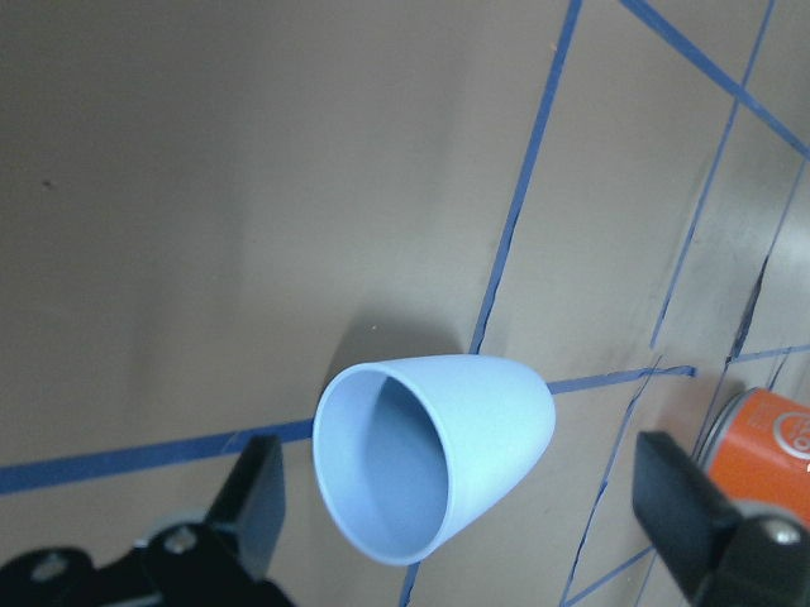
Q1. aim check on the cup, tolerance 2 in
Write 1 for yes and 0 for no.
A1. 0

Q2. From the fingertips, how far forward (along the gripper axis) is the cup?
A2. I'd say 5.2 in.

